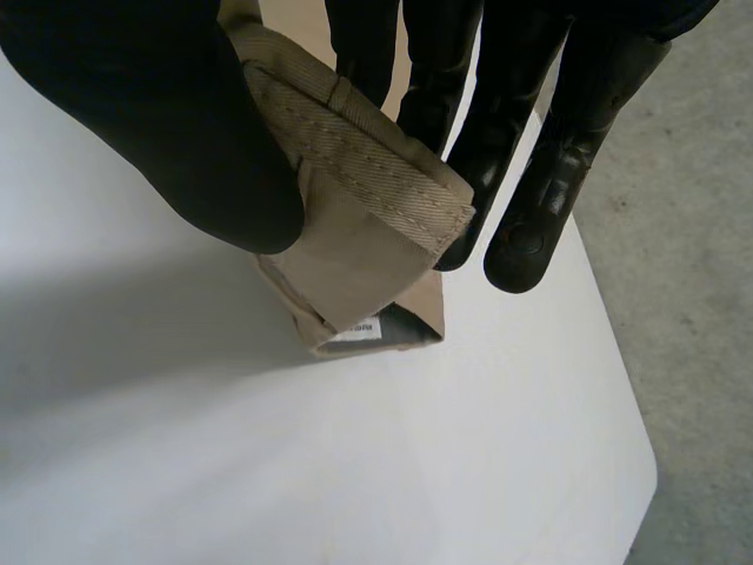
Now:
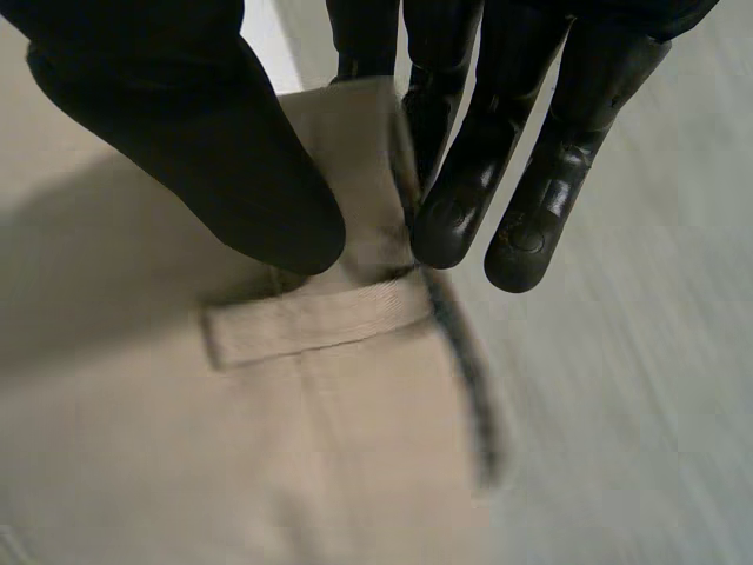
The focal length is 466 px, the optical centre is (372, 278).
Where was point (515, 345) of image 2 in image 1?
[706, 239]
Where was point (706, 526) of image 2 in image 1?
out of view
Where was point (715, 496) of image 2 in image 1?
out of view
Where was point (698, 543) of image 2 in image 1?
out of view
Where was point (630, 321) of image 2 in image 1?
out of view
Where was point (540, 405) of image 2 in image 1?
[729, 293]
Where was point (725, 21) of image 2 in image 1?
out of view
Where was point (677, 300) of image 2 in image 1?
out of view
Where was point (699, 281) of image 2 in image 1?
out of view
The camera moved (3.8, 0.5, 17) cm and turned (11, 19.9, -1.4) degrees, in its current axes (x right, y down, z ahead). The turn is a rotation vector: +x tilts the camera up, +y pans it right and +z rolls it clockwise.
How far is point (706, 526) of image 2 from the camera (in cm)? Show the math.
In image 1: out of view, so can't triangulate
Depth ≈ 53.0 cm
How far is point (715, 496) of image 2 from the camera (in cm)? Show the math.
In image 1: out of view, so can't triangulate
Depth ≈ 52.7 cm
